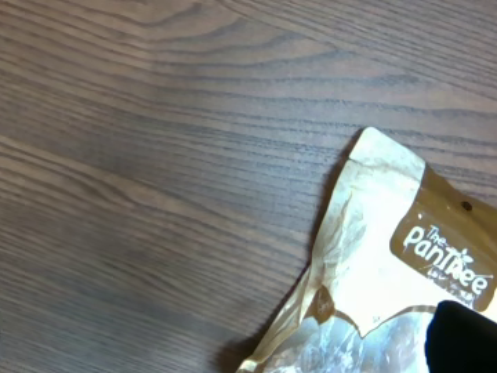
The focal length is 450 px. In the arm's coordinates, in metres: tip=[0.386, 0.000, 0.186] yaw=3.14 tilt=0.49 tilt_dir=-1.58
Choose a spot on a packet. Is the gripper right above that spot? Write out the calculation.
Packet: at (417, 247)
Where the gripper would land: (201, 226)
Gap right in the picture: about 0.126 m
Gap up in the picture: about -0.008 m
Picture right, in the arm's axes = (cos(yaw), sin(yaw)) = (cos(3.14), sin(3.14)) = (-1.000, 0.002)
Picture up, in the arm's axes = (-sin(yaw), cos(yaw)) = (-0.002, -1.000)
Move = gap right * picture right + gap up * picture up = 0.126 * (-1.000, 0.002) + (-0.008) * (-0.002, -1.000) = (-0.126, 0.008) m
Target = tip + move = (0.386, 0.000) + (-0.126, 0.008) = (0.260, 0.008) m
Distance to move = sqrt((-0.126)^2 + 0.008^2) = 0.126 m
Lined up (within 0.02 m)? 0.126 >= 0.02, so no
